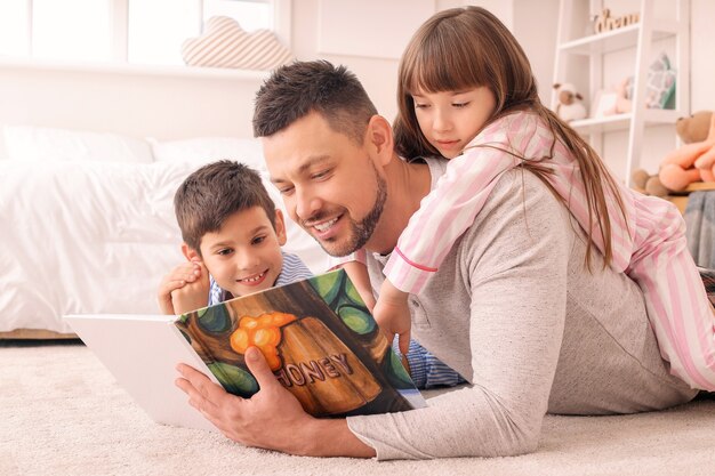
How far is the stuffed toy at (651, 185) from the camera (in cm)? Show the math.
Endpoints: (631, 179), (671, 191)
True size ≈ 16.2 cm
Size in the image = sqrt((671 - 631)^2 + (191 - 179)^2) = 42 px
Focal length ≈ 820 px
Depth = focal length * true size / size in the image = 820 * 16.2 / 42 = 316.3 cm
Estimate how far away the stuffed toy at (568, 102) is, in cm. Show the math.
Endpoints: (569, 83), (569, 122)
True size ≈ 20.3 cm
Size in the image = 122 - 83 = 39 px
Depth = focal length * true size / size in the image = 820 * 20.3 / 39 = 426.8 cm
